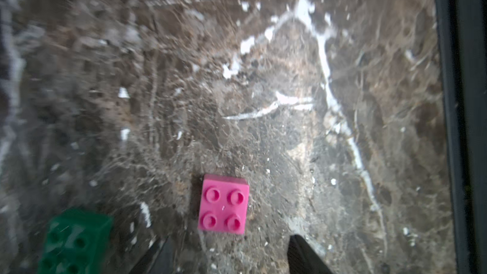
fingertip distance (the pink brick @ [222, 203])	0.04 m
